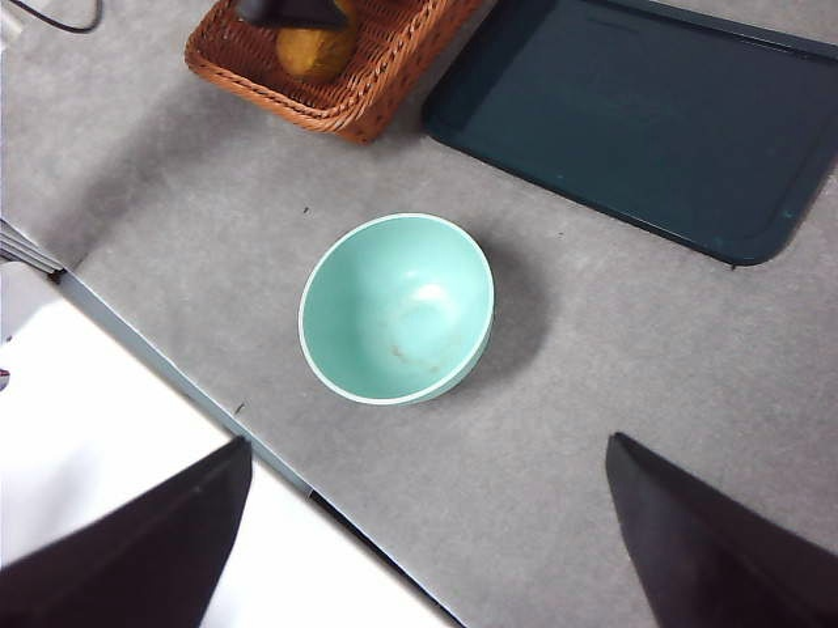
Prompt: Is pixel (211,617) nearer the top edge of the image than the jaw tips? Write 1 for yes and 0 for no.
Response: 0

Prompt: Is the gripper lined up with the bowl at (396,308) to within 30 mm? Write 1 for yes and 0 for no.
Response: 0

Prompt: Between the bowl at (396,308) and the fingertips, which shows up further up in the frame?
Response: the bowl at (396,308)

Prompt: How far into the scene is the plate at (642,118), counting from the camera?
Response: 399 mm

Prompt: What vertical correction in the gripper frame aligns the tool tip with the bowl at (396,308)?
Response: down 69 mm

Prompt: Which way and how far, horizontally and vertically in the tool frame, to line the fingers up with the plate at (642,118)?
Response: right 143 mm and up 50 mm

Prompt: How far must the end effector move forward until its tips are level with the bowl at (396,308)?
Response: 269 mm

